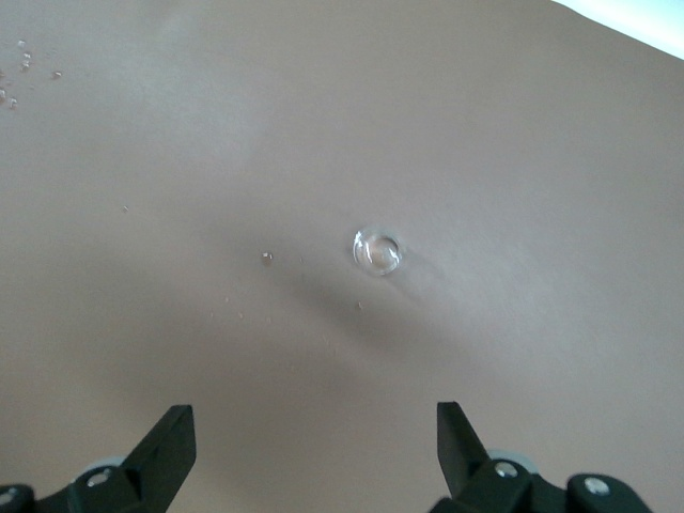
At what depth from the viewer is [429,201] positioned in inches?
18.78

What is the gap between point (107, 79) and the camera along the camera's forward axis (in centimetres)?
57.8

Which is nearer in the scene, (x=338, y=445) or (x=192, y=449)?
(x=192, y=449)

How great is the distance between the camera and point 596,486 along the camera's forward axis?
0.311 ft

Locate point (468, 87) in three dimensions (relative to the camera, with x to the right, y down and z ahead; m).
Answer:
(0.143, -0.197, 0.474)

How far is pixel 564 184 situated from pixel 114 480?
475mm

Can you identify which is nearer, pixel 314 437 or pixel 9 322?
pixel 314 437

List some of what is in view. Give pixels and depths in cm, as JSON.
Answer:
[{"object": "cup", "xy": [376, 252], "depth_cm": 48.7}]

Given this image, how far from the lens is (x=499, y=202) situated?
0.460 meters

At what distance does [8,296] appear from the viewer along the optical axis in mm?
595

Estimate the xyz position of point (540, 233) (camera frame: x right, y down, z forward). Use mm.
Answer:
(214, -27, 449)

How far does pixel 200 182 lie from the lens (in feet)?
1.771

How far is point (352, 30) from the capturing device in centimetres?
50.7

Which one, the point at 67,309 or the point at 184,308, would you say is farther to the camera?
the point at 67,309

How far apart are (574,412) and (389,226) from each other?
0.921 feet

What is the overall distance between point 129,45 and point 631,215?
2.192 feet

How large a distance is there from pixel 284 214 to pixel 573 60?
370 millimetres

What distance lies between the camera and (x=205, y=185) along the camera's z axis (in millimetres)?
538
